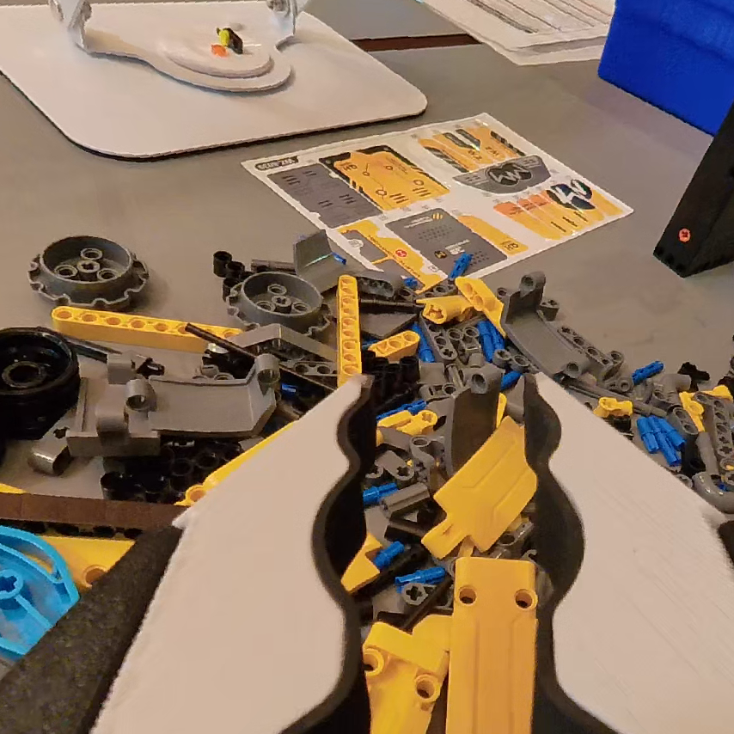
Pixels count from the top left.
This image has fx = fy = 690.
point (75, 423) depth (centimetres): 22.4
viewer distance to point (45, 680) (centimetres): 7.4
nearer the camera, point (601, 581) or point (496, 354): point (601, 581)
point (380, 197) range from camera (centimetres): 38.0
